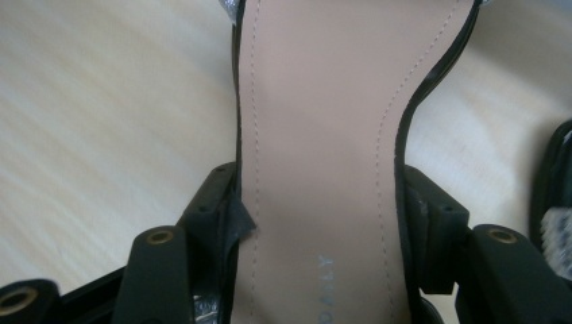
Guess how far the point at (251, 245) is from the lens. In cm, please. No need to be exact. Answer in JSON.
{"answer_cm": 8}

In terms of depth, which comes first from the camera: the point at (22, 76) or the sandal at (317, 155)? Answer in JSON.
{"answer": "sandal at (317, 155)"}

Given the point at (22, 236) and the point at (258, 181), return the one closer to the camera. Answer in JSON.
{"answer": "point at (258, 181)"}

depth from camera for the point at (43, 240)
In cm, please. No need to be exact. Answer in JSON.
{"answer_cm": 17}

